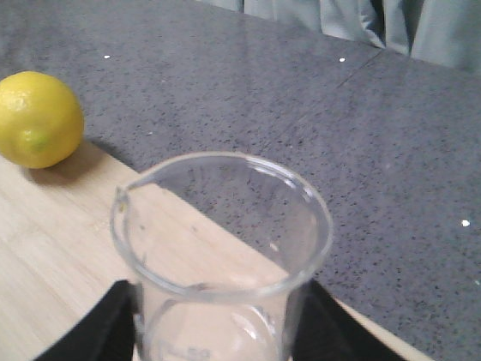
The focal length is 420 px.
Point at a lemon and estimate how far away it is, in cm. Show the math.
Position in the image: (33, 117)
Edges: (11, 76), (54, 163)
Span in pixels = √((54 − 11)² + (163 − 76)²) = 97 px
True span ≈ 6.3 cm
Distance from the camera = focal length × true span ÷ span in pixels = 420 × 6.3 ÷ 97 = 27.3 cm
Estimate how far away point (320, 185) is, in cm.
31.4
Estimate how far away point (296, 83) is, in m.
0.429
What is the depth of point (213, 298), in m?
0.069
